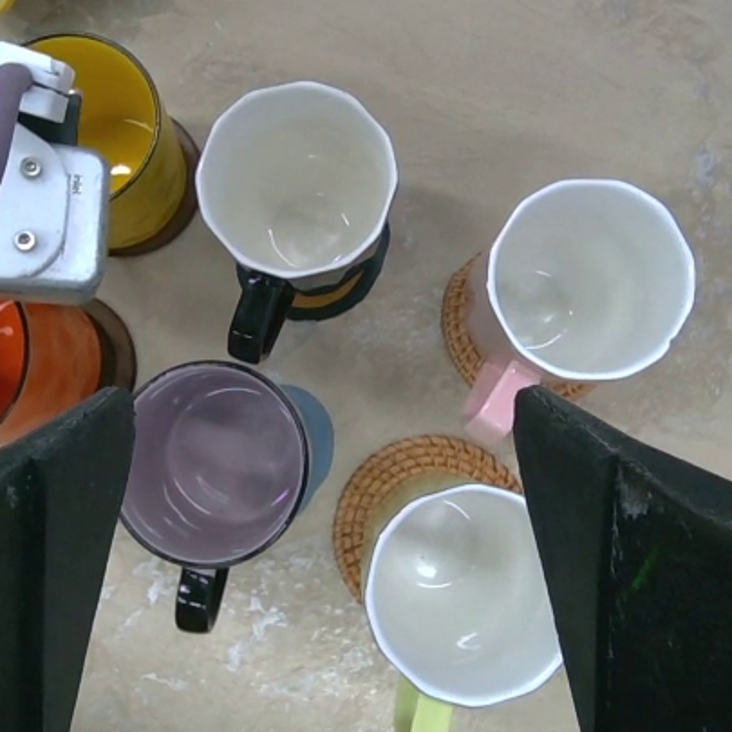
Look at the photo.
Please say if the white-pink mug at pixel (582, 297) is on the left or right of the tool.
The white-pink mug at pixel (582, 297)? right.
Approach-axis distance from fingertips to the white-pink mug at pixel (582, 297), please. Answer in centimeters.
15.8 centimetres.
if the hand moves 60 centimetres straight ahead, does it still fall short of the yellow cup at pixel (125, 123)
no
